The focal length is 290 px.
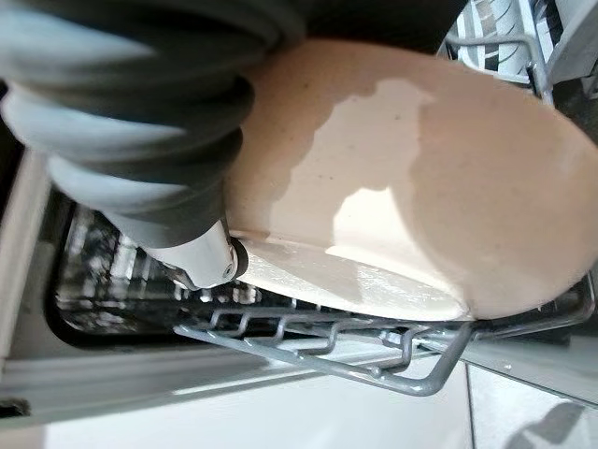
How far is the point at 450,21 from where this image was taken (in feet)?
0.26

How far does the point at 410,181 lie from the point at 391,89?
0.087 feet

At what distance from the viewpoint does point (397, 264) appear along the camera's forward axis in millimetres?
115

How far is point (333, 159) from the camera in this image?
0.297ft

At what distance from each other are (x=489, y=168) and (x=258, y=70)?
76 millimetres

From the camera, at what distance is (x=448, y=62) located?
7.8cm

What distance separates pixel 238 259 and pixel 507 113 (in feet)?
0.39

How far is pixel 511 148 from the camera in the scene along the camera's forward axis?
0.302ft

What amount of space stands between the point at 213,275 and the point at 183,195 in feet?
0.24

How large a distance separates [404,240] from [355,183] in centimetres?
2.9

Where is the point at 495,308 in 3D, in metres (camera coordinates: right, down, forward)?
(0.099, 0.033, 0.140)

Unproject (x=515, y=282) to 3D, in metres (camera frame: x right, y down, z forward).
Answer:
(0.097, 0.018, 0.125)

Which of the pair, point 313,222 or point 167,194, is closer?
point 167,194

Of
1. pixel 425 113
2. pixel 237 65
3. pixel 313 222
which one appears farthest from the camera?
pixel 313 222

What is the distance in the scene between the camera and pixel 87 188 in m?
0.07

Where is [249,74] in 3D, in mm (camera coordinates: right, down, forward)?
(-10, -47, 86)

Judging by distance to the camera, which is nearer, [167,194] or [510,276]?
[167,194]

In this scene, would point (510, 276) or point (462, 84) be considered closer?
point (462, 84)

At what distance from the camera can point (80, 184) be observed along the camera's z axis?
66 millimetres

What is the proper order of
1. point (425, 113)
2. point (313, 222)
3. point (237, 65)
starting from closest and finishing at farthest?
point (237, 65)
point (425, 113)
point (313, 222)

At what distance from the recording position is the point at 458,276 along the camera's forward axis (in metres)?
0.12

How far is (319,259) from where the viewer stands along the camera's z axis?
13.9 centimetres

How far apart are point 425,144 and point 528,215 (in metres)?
0.05
